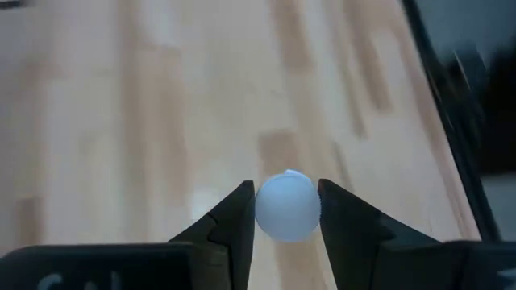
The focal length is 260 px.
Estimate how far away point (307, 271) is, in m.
0.284
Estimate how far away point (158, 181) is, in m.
0.309
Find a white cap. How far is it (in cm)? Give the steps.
Pixel: (287, 205)
Edges: (273, 175), (301, 239)
Apparent size = sqrt((301 - 273)**2 + (239 - 175)**2) = 70 px
Physical size ~ 2.6 cm
Distance from the camera = focal length * physical size / apparent size = 260 * 2.6 / 70 = 9.7 cm
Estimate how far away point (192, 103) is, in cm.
32.9
